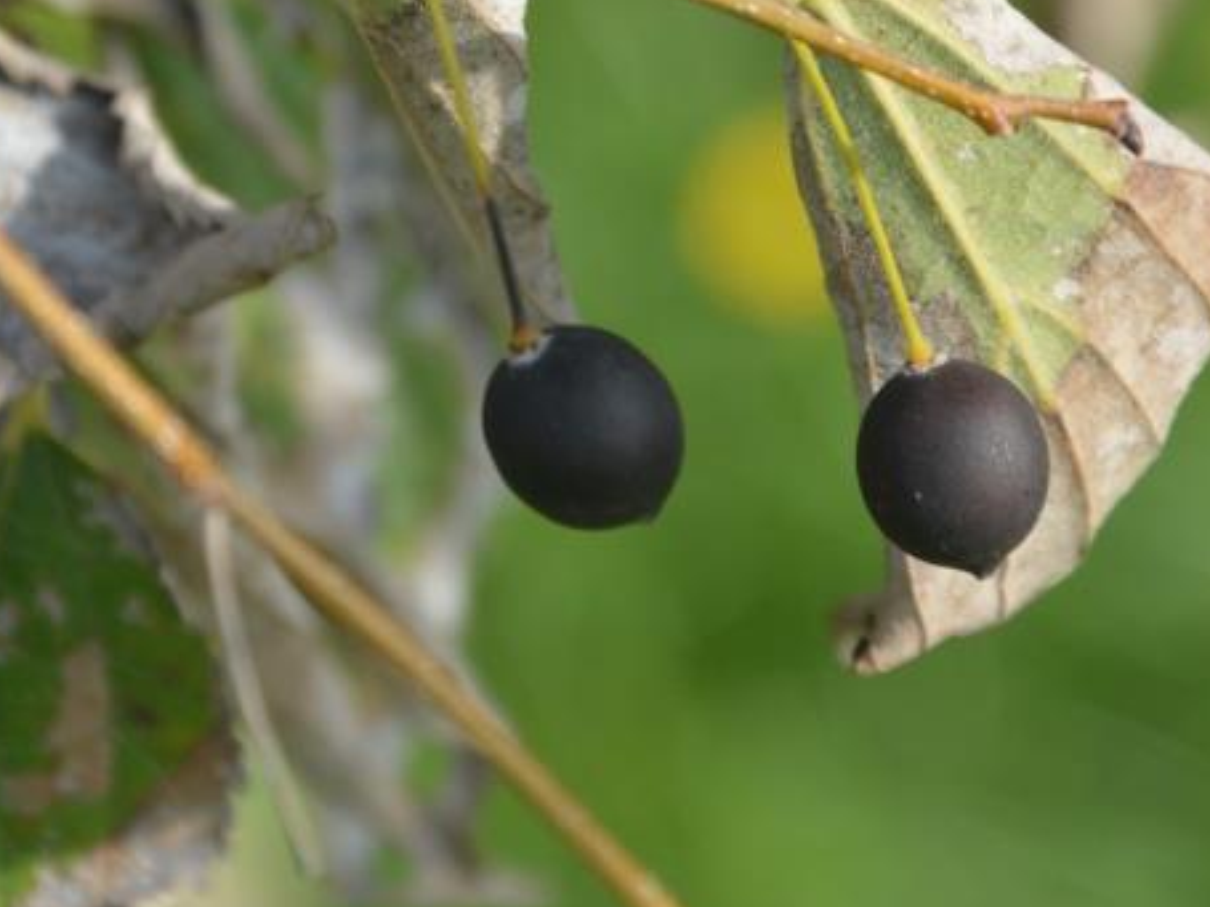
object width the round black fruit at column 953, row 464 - 0.009 m.
